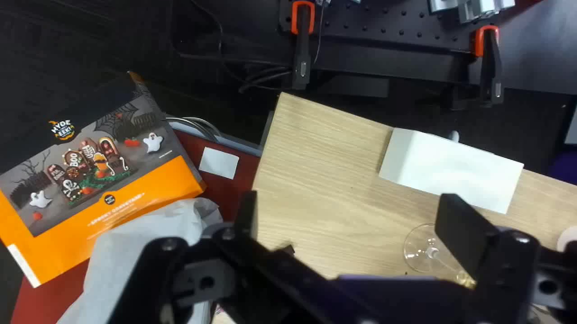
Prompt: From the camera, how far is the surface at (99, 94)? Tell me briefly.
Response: 59.1 cm or so.

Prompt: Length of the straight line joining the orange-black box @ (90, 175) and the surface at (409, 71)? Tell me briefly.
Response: approx 56.3 cm

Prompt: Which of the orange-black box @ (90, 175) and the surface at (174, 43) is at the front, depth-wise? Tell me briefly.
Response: Closer: the surface at (174, 43)

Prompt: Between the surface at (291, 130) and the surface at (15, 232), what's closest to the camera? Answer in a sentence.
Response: Pretty sure it's the surface at (291, 130).

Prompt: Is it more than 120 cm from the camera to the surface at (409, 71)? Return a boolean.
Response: False

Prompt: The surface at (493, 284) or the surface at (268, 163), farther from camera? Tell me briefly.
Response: The surface at (268, 163), I'd say.

